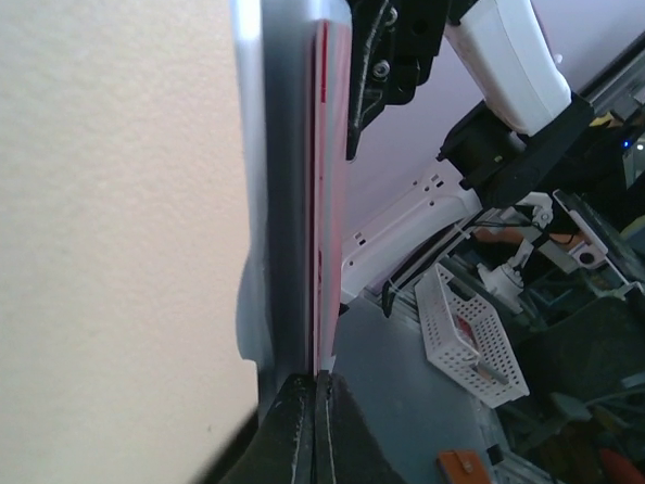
Prompt: Check: the surface at x=453, y=111 nearer than 160 cm to camera?
Response: yep

Prompt: Which has the larger depth value, the surface at x=453, y=101 or the surface at x=299, y=305?
Response: the surface at x=453, y=101

Prompt: From the camera's viewpoint, is the surface at x=266, y=432 closer in than the surface at x=639, y=26?
Response: yep

Prompt: Let me know the depth of the surface at x=429, y=231.
Response: 46.9 cm

